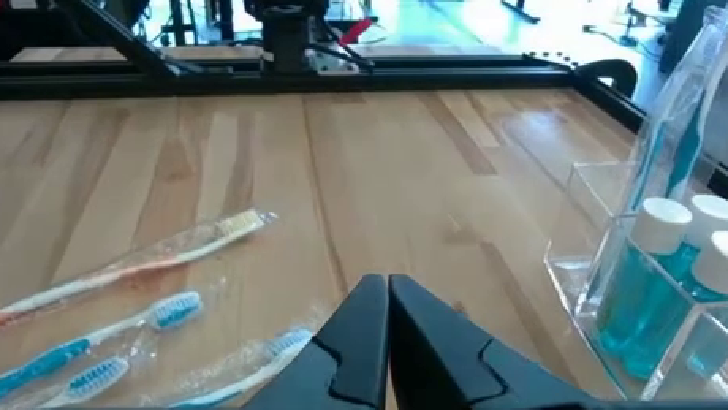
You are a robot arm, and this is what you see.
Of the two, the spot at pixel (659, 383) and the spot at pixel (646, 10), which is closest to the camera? spot at pixel (659, 383)
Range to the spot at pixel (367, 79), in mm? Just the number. 610
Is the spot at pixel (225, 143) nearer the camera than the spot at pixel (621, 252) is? no
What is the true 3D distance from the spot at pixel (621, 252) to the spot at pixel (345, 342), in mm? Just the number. 260
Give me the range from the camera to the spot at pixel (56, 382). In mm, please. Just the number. 254
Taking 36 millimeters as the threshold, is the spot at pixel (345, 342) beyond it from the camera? yes
